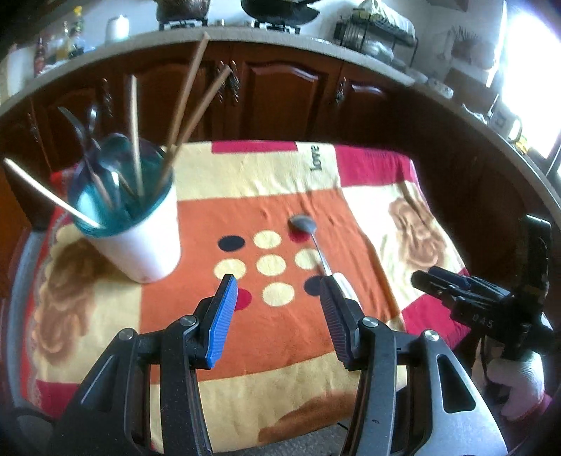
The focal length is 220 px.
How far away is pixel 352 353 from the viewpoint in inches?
2.67

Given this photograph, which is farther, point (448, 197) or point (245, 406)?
point (448, 197)

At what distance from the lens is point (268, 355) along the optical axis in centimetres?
20.5

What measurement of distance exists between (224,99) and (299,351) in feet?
2.391

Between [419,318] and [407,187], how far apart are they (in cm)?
32.2

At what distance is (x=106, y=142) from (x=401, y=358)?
0.280m

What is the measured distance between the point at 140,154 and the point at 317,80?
2.275 ft

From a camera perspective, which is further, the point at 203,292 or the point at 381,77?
the point at 381,77

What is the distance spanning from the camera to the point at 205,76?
0.533m

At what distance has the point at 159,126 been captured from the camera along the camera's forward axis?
612 mm

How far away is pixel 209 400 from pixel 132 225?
0.183 m

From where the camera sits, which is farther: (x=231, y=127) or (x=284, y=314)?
(x=231, y=127)

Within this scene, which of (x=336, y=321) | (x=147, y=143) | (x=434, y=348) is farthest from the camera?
(x=147, y=143)

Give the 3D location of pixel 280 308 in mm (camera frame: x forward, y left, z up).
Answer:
(244, -4, -93)

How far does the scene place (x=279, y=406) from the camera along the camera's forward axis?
0.548ft

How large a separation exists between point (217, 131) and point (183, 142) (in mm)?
615

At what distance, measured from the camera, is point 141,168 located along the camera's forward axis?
0.207m

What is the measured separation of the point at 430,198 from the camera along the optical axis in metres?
0.489

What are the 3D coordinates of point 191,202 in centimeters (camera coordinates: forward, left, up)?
(32.5, 13.6, 4.3)

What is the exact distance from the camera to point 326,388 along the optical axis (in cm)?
18.5

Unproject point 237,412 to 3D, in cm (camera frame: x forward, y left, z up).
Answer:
(15.6, 4.0, -18.3)

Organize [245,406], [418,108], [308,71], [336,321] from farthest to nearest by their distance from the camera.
[418,108]
[308,71]
[245,406]
[336,321]

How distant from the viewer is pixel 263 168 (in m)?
0.373
